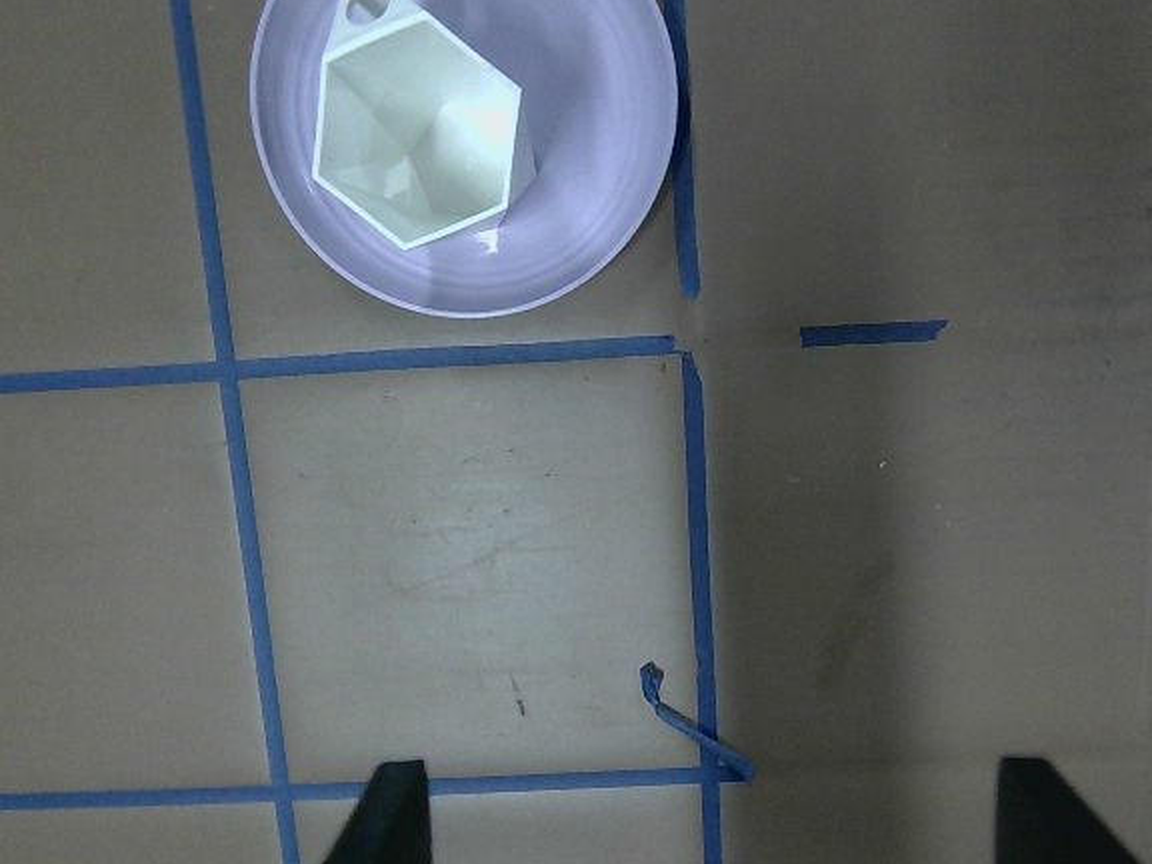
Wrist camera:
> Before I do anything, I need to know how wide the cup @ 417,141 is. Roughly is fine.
8 cm
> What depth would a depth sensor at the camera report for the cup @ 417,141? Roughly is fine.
45 cm
